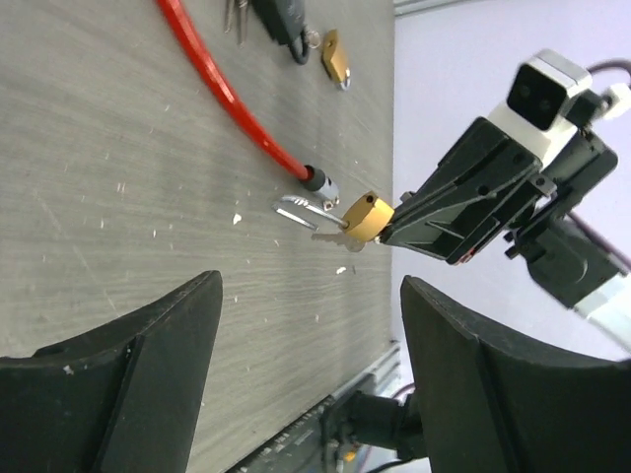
The black padlock seen at x=281, y=17: how far in front of the fingers, along the direction the hand points? (in cm)
=> 26.8 cm.
How far apart sideways are the gripper tips and the brass padlock seen at x=333, y=54, and in what direction? (in cm)
=> Right 2.1 cm.
How far is the black padlock seen at x=281, y=17 displaced sideways from the gripper fingers? (in cm)
=> Left 2.8 cm.
